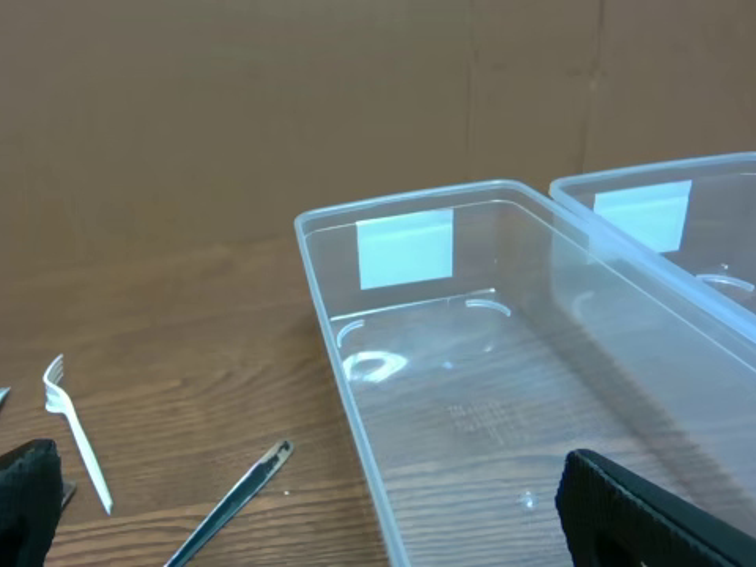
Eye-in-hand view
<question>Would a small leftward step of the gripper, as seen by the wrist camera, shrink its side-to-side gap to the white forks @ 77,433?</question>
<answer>yes</answer>
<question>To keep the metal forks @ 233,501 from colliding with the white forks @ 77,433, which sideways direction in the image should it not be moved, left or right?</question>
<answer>left</answer>
